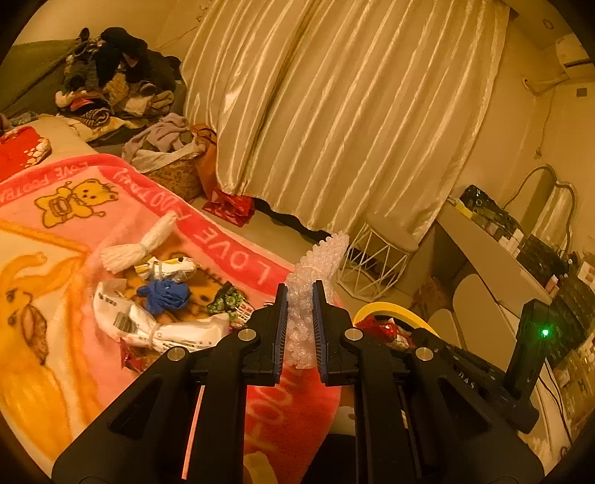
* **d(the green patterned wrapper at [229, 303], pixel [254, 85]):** 1383 mm
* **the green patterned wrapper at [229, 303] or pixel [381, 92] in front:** The green patterned wrapper at [229, 303]
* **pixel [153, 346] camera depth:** 182 mm
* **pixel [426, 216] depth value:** 1313 mm
